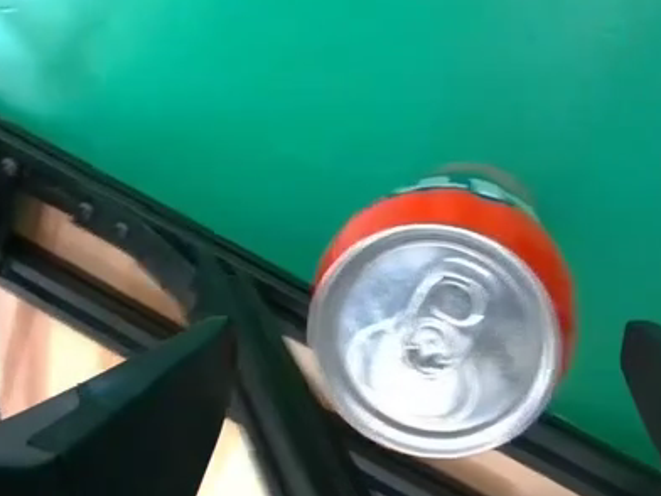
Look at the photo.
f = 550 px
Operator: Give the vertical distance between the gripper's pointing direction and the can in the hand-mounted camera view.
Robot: 3 mm up
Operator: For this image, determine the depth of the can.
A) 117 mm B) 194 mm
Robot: A
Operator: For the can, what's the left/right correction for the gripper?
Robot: 3 mm to the right
